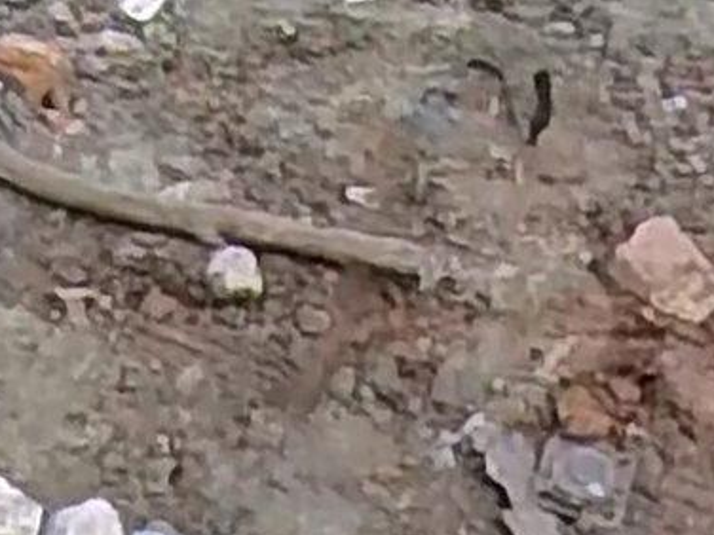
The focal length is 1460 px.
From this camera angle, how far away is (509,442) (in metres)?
0.66

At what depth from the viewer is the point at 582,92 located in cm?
81.9

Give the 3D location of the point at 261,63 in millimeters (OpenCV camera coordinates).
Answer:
(-52, -111, 797)

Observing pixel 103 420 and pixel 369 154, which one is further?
pixel 369 154

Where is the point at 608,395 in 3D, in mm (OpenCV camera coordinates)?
(114, 58, 676)

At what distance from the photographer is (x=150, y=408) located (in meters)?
0.64

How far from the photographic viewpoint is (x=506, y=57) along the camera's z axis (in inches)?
32.73

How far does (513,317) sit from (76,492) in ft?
0.72

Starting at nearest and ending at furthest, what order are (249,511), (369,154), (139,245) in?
(249,511)
(139,245)
(369,154)

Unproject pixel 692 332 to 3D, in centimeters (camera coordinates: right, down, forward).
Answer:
(15.7, 3.1, 70.5)

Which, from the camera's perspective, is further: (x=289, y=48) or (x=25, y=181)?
(x=289, y=48)

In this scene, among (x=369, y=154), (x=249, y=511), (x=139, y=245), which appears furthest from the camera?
(x=369, y=154)

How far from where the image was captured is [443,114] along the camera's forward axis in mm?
788

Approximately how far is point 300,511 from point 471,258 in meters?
0.16

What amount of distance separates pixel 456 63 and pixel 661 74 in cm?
11.3

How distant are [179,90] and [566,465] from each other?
0.28 metres

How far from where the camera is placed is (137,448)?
0.63 meters

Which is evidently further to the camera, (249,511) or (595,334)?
(595,334)

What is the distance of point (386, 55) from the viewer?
2.682 feet

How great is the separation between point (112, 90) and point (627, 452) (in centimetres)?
31.6

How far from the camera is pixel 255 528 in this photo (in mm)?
616

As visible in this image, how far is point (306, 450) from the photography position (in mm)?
641

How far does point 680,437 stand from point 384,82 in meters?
0.26
